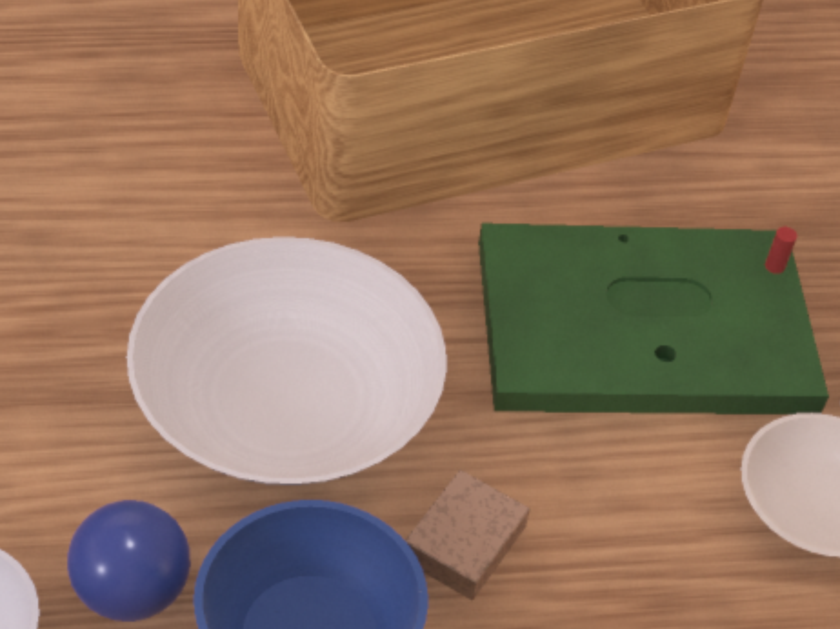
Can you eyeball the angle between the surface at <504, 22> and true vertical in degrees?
90 deg

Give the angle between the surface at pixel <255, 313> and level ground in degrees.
35 deg

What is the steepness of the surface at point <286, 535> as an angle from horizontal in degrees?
63 deg

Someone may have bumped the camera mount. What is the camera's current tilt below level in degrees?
49 deg

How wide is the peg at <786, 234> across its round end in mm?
12 millimeters

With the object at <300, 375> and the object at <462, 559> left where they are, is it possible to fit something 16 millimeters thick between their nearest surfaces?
yes

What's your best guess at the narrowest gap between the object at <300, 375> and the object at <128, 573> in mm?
31 millimeters

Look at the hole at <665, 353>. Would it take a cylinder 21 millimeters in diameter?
no

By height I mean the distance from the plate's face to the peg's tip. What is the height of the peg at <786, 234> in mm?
27 millimeters

